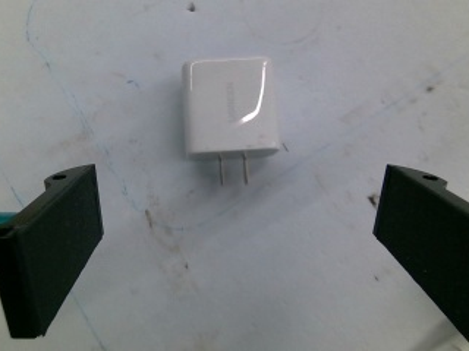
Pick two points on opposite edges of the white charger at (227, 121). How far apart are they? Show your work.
Real size ≈ 4.5 cm
Edge pixels: (184, 124), (278, 118)
Apparent size = √((278 − 184)² + (124 − 118)²) = 94 px
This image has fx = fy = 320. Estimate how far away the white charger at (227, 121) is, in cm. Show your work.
Distance from the camera = focal length × real size / apparent size = 320 × 4.5 / 94 = 15.3 cm
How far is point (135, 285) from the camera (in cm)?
17.0
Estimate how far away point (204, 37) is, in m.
0.19
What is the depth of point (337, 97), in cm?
18.4
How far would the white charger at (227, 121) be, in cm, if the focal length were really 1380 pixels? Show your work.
Distance from the camera = focal length × real size / apparent size = 1380 × 4.5 / 94 = 66.1 cm
